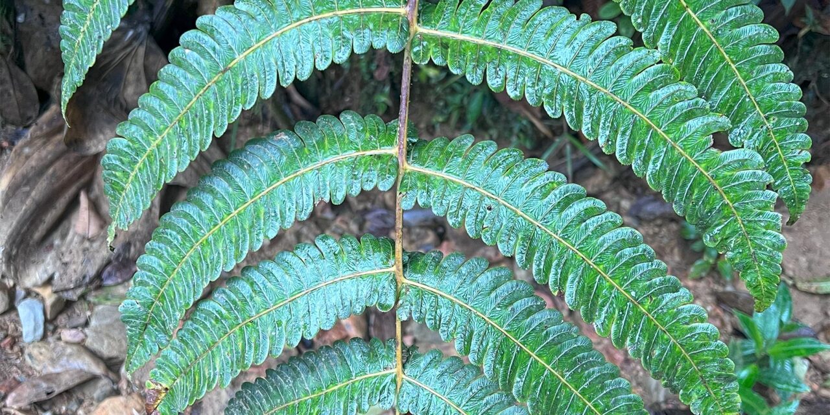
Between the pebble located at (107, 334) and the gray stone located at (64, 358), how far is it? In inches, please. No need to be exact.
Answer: 1
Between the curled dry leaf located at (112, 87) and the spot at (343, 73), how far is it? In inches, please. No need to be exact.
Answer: 6
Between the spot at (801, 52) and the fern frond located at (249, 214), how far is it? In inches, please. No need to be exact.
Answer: 14
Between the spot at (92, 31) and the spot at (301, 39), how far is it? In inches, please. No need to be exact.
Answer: 4
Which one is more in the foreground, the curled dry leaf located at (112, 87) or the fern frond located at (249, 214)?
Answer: fern frond
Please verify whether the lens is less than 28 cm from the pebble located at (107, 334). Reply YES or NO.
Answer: NO
